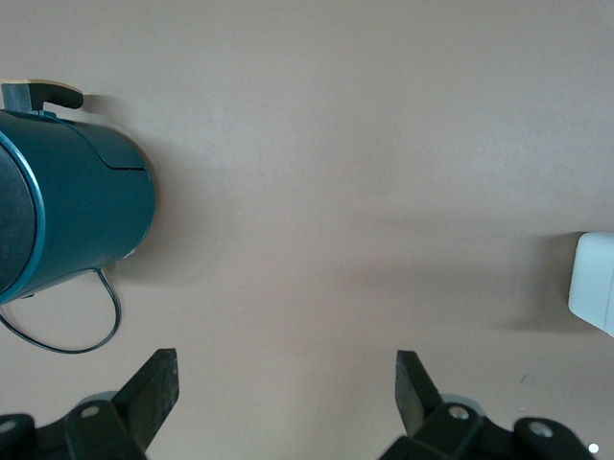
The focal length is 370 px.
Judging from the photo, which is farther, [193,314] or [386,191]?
[193,314]

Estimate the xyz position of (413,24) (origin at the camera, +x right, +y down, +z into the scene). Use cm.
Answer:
(15.7, -32.1, 56.3)

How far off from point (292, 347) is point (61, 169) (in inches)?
17.19

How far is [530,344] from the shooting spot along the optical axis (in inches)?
25.11

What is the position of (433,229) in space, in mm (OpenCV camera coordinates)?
(203, -8, 611)

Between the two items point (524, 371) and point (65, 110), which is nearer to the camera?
point (65, 110)

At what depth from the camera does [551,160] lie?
0.59 meters

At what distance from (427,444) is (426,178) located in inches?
21.80

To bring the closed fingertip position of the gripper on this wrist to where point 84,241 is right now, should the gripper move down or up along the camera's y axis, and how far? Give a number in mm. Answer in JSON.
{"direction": "up", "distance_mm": 53}

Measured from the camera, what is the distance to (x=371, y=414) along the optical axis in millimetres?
665

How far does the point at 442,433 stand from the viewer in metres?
0.10

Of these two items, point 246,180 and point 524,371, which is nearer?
point 246,180

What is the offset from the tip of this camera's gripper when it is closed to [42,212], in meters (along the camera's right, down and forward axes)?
(-0.254, -0.084, 0.200)

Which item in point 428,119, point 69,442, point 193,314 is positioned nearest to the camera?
point 69,442

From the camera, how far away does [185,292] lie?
2.095ft

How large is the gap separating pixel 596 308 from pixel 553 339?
0.11 m

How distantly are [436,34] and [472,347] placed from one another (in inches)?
20.35

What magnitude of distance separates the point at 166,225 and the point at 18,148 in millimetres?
277

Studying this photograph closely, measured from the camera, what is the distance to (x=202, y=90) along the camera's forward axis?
0.59m

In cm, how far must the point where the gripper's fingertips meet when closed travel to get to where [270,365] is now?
52.3

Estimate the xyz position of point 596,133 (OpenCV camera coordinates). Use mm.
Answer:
(452, -159, 582)

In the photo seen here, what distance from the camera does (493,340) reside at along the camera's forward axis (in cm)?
63.8

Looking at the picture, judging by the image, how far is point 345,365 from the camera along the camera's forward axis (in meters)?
0.65

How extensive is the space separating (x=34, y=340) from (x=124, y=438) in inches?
29.13

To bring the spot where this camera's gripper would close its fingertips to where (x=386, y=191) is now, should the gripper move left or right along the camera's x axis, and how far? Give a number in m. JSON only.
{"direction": "right", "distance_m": 0.134}

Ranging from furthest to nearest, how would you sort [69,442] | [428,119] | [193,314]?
1. [193,314]
2. [428,119]
3. [69,442]

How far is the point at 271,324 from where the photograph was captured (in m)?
0.64
